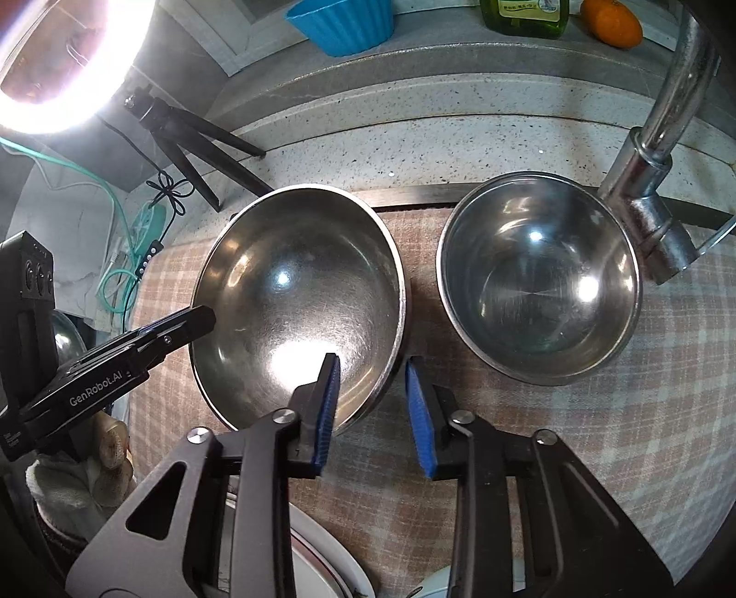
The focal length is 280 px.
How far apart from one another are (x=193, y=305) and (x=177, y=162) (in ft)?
0.634

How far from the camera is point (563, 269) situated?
0.452ft

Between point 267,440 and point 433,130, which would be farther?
point 433,130

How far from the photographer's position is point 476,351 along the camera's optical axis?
0.376 ft

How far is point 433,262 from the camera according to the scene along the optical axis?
0.630ft

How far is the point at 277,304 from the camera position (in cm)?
17.7

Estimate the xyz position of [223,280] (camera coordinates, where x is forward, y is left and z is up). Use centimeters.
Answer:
(18.0, 10.2, 0.7)

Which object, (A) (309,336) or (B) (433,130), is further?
(B) (433,130)

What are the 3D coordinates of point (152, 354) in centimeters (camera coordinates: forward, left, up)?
(11.6, 11.5, -3.4)

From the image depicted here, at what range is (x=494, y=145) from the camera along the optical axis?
0.231m

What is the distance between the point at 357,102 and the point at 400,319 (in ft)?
0.830

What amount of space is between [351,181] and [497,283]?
186mm

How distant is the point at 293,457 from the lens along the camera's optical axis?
6.5 cm

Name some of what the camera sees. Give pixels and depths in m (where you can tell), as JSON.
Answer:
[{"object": "smaller steel bowl", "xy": [538, 285], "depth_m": 0.149}, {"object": "chrome tap", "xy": [663, 152]}, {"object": "large steel bowl", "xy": [299, 299], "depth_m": 0.173}]

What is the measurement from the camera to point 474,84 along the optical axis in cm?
20.7

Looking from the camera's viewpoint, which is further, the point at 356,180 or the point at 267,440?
the point at 356,180

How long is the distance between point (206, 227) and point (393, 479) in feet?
1.228

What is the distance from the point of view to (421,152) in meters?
0.255
